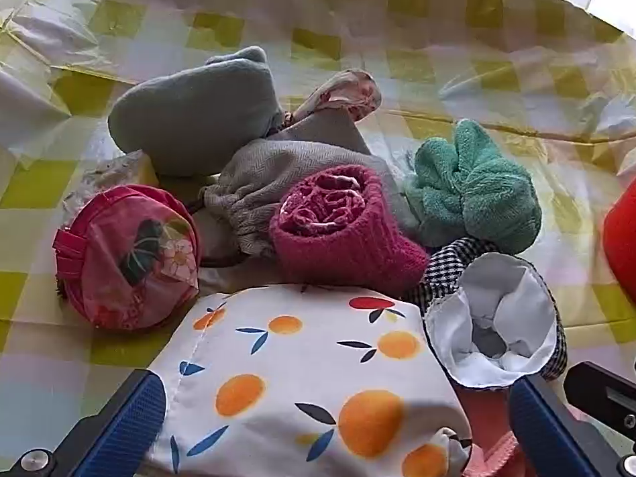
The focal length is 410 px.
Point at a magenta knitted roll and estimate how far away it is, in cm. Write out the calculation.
Pixel: (336, 232)
Edge pixels: (288, 278), (390, 212)
Size in the image = √((390 - 288)² + (278 - 212)²) = 121 px
Actual size ≈ 5.5 cm
Distance from the camera = focal length × actual size / size in the image = 410 × 5.5 / 121 = 18.6 cm
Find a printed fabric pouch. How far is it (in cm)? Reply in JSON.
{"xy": [314, 396], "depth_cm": 11.3}
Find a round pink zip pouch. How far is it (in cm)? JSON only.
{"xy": [127, 256], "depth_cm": 18.1}
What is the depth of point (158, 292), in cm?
18.7
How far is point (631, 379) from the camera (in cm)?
22.8
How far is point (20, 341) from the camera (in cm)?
17.3
